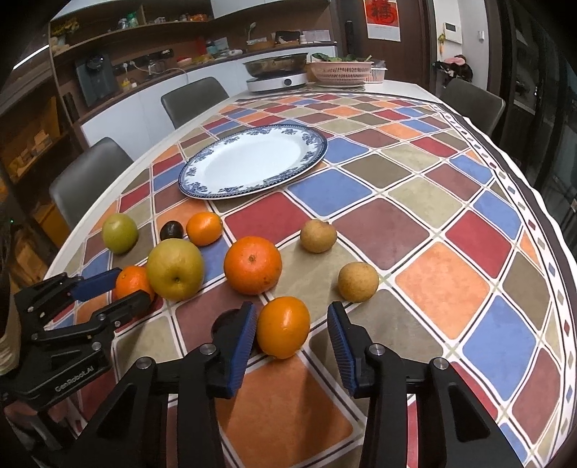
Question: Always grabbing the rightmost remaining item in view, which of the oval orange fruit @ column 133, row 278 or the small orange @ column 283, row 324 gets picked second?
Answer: the oval orange fruit

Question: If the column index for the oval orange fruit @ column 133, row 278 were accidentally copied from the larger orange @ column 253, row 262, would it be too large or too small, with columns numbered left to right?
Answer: too large

